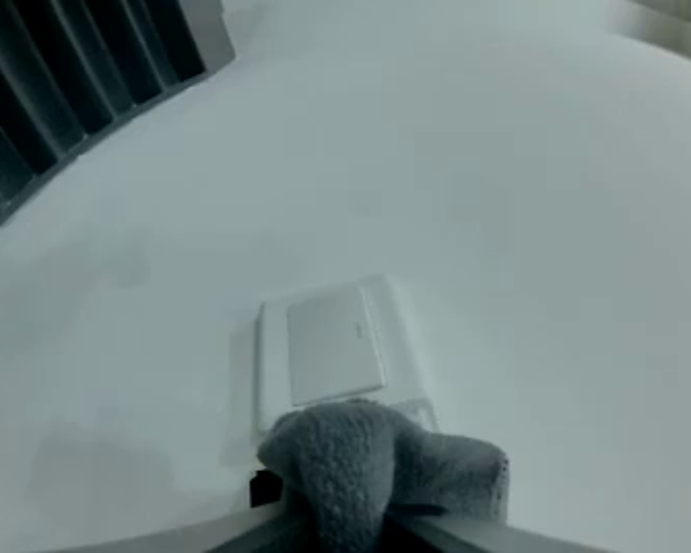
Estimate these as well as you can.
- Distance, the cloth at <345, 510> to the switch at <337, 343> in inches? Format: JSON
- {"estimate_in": 3}
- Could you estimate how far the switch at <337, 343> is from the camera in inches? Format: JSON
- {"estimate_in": 6}
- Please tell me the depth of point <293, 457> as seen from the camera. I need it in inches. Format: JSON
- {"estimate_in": 3}
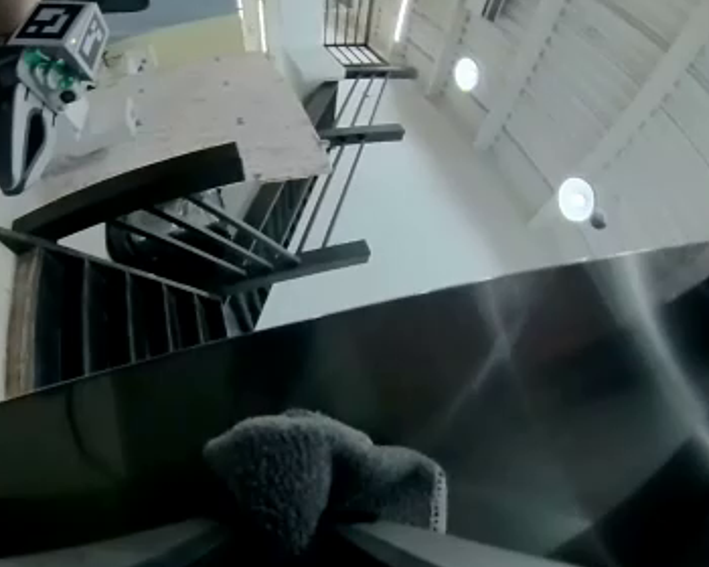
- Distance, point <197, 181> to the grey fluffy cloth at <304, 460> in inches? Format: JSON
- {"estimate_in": 60}
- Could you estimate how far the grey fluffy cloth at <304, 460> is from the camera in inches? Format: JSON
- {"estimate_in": 3}
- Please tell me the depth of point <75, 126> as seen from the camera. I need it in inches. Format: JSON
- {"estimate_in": 48}
